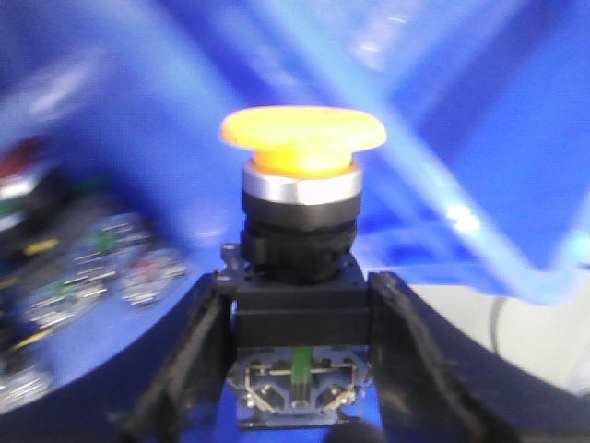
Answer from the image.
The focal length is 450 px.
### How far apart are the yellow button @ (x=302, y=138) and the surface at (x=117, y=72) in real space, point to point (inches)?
5.4 inches

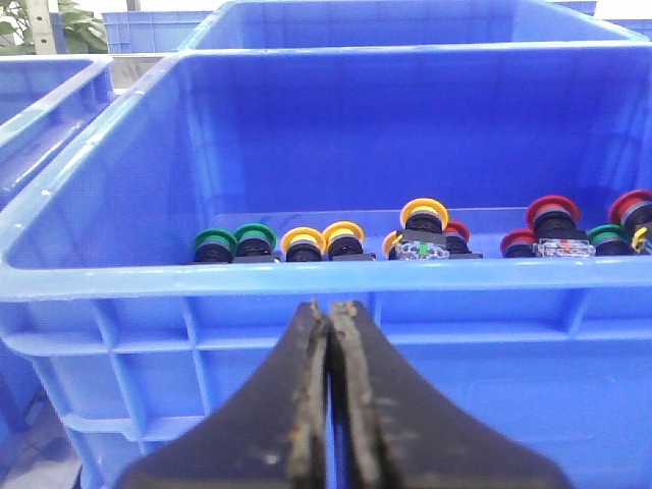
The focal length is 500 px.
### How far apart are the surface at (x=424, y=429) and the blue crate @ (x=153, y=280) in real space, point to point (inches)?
4.7 inches

